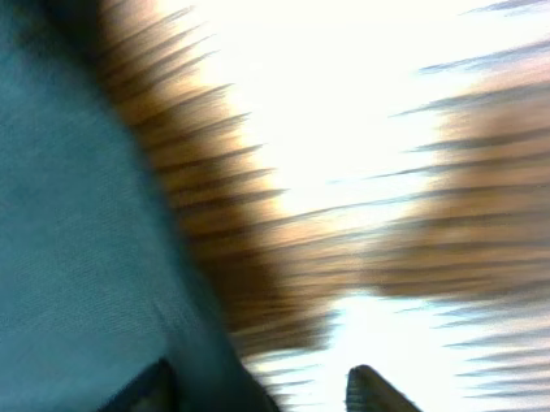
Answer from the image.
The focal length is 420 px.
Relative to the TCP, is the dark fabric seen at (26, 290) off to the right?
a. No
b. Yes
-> a
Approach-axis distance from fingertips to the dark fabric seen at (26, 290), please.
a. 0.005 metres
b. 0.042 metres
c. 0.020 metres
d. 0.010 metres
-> b
